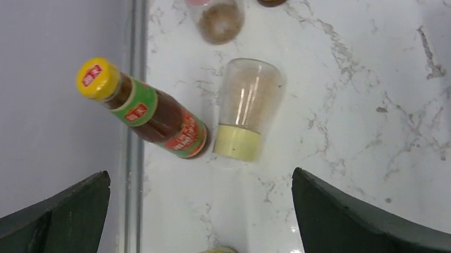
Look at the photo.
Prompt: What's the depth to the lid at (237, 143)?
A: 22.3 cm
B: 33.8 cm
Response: B: 33.8 cm

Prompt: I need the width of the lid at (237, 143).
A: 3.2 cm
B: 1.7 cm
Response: A: 3.2 cm

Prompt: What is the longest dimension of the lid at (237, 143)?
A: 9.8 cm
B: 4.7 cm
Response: B: 4.7 cm

